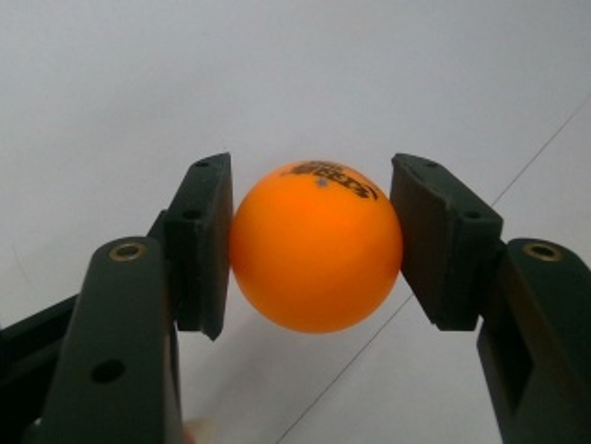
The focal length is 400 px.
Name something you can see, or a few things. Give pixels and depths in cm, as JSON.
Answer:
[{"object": "orange ping-pong ball", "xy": [316, 246], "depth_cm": 7.4}]

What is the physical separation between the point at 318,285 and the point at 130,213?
110 millimetres

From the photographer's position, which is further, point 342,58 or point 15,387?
point 342,58

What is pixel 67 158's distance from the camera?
0.163 metres

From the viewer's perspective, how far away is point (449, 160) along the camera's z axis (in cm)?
19.7

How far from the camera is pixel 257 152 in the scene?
0.180 metres

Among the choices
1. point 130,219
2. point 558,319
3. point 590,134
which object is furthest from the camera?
point 590,134

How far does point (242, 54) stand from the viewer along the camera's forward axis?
20.3 centimetres

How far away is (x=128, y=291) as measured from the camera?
0.064 metres

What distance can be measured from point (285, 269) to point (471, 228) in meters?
0.036

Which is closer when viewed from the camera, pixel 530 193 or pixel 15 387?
pixel 15 387

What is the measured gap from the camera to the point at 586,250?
18.8 centimetres

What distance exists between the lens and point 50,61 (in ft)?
0.598

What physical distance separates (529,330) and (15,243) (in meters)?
0.164

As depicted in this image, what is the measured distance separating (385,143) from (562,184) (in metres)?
0.093

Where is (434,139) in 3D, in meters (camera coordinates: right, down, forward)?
(0.069, -0.041, 0.201)

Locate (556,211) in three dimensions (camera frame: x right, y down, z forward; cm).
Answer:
(12.6, -0.5, 19.5)

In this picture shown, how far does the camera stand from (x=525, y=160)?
205 mm
